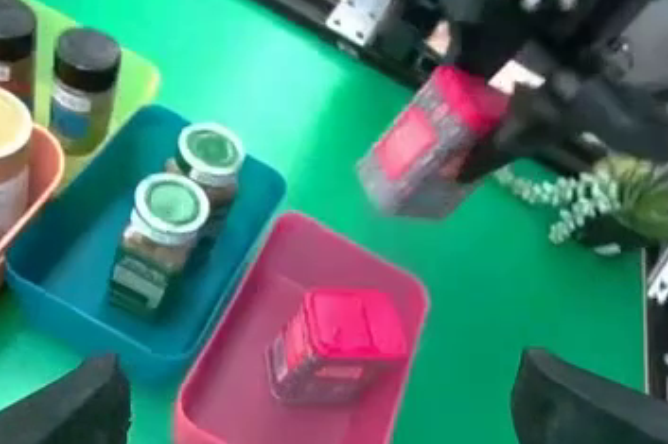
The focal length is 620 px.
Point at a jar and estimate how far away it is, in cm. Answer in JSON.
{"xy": [171, 210], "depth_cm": 36.2}
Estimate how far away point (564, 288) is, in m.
0.611
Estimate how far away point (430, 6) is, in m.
0.666
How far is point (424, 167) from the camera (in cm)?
35.6
